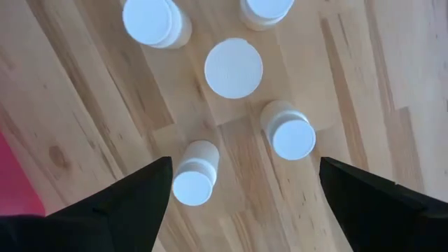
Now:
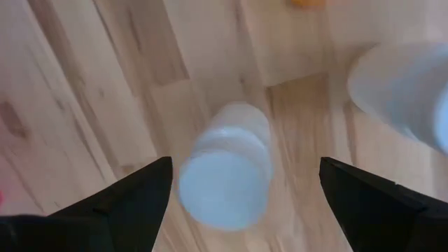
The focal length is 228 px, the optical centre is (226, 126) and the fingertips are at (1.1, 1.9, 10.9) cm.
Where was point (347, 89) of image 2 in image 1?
[260, 123]
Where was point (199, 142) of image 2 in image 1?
[179, 165]
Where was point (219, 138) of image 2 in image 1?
[188, 163]
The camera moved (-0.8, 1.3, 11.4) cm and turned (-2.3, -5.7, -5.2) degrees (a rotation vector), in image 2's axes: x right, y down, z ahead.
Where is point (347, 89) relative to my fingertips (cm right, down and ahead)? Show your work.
Same point in image 1: (260, 123)
Lens distortion: small
Corrected for the turn = (260, 123) rotated by (2.3, 5.7, 5.2) degrees = (284, 118)
Disparity in x = 284 − 347 = -63 px
Pixels from centre = 284 − 226 = 58 px
Depth = (focal length × move right − pixels from centre × move ahead) / disparity = (228 × (-0.8) − 58 × 11.4) / (-63) = (-182.4 − 661.2) / (-63) = -843.6 / (-63) = 13.4 cm
Right of the camera = (x − centre x) × depth / focal length = (347 − 226) × 13.4 / 228 = 7.1 cm
Down from the camera = (y − centre y) × depth / focal length = (89 − 126) × 13.4 / 228 = -2.2 cm
Offset = (right, down, depth) − fingertips = (7.1, -2.2, 13.4) − (1.1, 1.9, 10.9) = (6.0, -4.1, 2.5) cm
Would closing now pinch that exact spot? no
